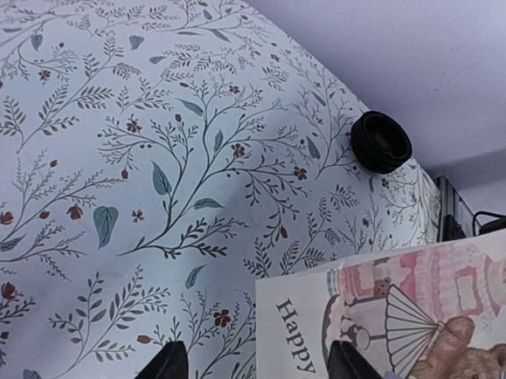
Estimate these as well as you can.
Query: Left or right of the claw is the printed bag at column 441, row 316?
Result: right
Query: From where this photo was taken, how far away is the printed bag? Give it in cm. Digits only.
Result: 11.6
